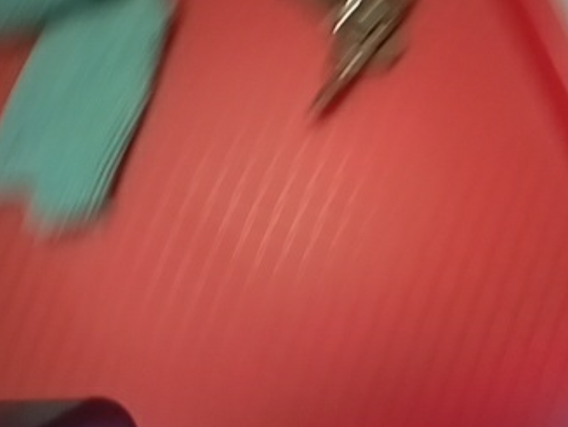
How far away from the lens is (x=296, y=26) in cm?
24.1

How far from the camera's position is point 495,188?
0.23m

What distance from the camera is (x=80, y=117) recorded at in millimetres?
239

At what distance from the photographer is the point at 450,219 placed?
0.745 feet

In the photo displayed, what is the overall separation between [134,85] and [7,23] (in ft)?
0.19

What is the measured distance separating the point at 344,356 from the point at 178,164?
0.332 feet

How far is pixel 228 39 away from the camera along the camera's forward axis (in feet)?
0.79

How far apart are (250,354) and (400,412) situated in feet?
0.20

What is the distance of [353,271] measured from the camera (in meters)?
0.23

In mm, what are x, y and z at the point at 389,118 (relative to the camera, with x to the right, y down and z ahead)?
(43, -39, 234)

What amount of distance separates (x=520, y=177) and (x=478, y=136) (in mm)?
24

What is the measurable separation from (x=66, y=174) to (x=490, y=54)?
7.12 inches

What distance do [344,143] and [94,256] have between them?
0.11m

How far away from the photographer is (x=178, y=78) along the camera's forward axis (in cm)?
24.0

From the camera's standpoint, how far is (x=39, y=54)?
243mm

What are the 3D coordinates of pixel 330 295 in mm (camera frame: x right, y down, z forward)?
(18, 33, 226)

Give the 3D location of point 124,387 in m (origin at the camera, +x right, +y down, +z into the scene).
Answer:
(-0.062, 0.067, 0.225)

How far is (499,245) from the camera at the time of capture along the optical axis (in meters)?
0.22
